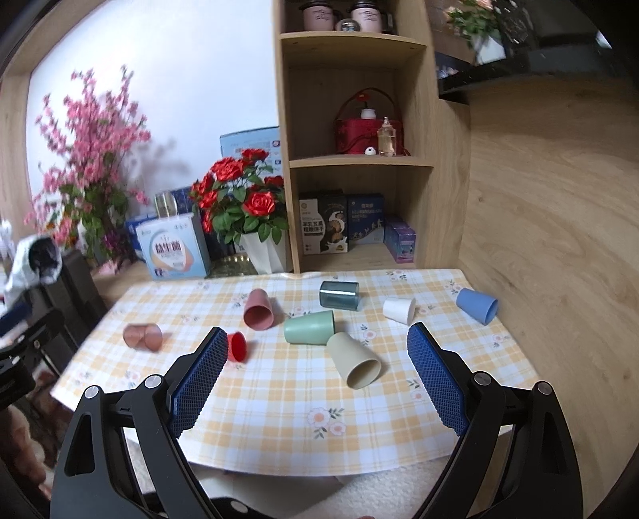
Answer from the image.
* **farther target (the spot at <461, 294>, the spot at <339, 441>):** the spot at <461, 294>
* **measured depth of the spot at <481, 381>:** 7 cm
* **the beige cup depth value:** 39 cm
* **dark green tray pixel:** dark green tray not found
